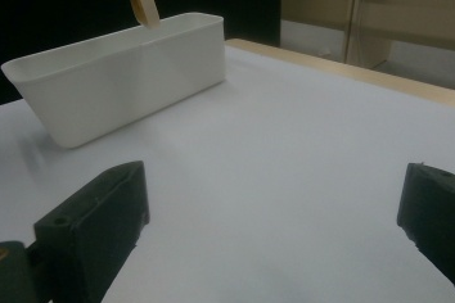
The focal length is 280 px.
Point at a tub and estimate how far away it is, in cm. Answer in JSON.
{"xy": [115, 77], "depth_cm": 33.4}
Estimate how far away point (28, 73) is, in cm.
34.8
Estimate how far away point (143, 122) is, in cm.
38.0
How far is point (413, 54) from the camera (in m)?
2.202
